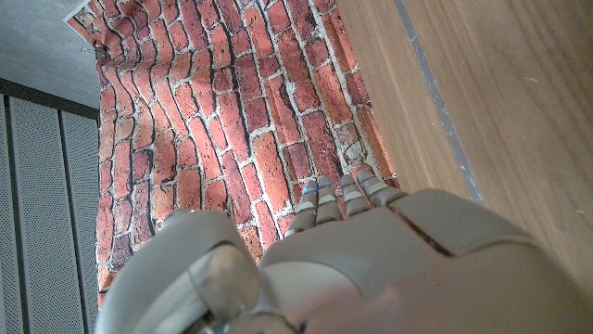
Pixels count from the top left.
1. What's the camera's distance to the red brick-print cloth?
21.9 inches
